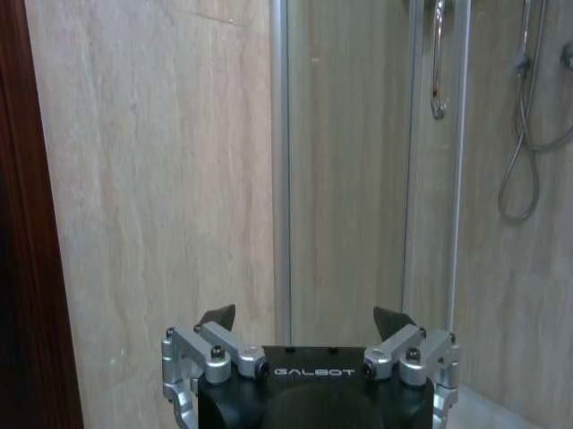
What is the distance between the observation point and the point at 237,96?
0.724 metres

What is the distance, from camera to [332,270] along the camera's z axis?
2.353ft

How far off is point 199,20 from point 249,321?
1.897 ft

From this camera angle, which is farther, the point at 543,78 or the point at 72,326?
the point at 543,78

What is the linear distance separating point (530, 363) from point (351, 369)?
1.338 meters

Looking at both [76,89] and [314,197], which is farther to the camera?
[314,197]

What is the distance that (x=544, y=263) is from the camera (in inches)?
40.90

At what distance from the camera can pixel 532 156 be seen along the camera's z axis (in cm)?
104.4

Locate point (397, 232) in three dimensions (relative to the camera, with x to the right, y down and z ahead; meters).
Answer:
(0.214, 0.020, 0.582)

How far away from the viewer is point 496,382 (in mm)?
1170

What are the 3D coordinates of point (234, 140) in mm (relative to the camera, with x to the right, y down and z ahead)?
(-138, -148, 729)

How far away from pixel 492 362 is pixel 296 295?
919 millimetres

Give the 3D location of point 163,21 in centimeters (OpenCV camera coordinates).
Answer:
(-26.2, -31.0, 60.4)

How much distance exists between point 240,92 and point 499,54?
101.0 centimetres

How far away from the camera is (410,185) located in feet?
1.815

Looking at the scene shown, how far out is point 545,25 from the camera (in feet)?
3.268

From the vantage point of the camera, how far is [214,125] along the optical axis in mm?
693

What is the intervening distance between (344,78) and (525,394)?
45.85 inches

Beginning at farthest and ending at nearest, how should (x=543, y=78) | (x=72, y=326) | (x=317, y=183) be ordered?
(x=543, y=78)
(x=317, y=183)
(x=72, y=326)

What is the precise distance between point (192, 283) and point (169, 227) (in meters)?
0.117

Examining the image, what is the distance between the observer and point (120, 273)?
60.0 centimetres

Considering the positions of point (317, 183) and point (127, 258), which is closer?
point (127, 258)

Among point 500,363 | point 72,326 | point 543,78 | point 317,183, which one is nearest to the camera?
point 72,326
